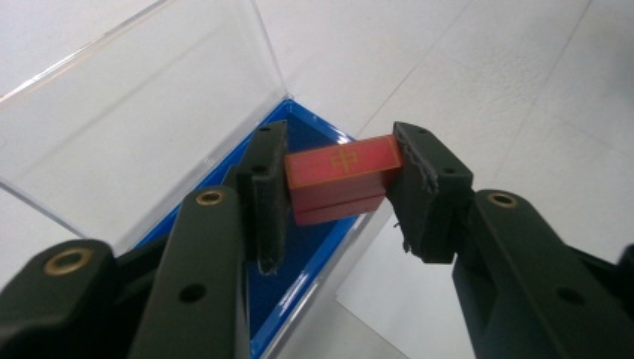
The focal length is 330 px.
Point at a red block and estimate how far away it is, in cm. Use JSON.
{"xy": [340, 175], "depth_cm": 9.8}
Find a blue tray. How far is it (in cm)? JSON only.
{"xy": [275, 290], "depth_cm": 16.1}
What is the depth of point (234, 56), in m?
0.25
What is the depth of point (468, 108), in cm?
24.4
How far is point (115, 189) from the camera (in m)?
0.19
